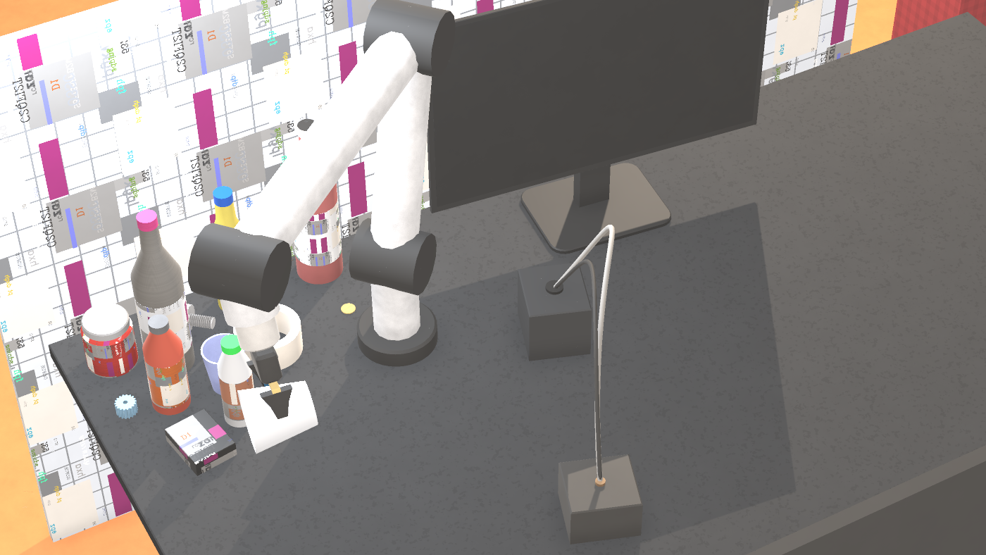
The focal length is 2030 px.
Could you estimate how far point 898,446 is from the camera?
119.16 inches

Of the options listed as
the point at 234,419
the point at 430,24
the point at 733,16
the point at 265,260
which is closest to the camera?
the point at 265,260

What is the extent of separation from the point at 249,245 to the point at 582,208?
36.12 inches

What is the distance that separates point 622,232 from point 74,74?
93.7cm

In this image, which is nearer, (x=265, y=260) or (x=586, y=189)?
(x=265, y=260)

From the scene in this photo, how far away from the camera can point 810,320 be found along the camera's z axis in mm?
3225

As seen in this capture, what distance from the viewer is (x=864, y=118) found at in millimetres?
3597

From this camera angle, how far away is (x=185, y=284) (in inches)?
146.78

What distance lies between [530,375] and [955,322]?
0.684 metres

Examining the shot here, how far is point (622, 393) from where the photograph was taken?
10.206 ft

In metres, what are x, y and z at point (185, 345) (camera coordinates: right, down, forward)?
(-0.473, 0.105, 3.118)

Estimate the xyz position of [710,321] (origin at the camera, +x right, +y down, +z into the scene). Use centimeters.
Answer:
(34.7, 7.0, 322.4)

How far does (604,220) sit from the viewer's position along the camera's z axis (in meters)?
3.388

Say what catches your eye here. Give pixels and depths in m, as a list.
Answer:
- cup [267,420]: 2.710 m
- coin [348,308]: 3.250 m

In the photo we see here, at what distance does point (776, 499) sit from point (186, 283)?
1.285m

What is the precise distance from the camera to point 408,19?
2.870 metres

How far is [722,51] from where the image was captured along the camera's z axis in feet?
10.806

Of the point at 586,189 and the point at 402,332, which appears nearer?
the point at 402,332
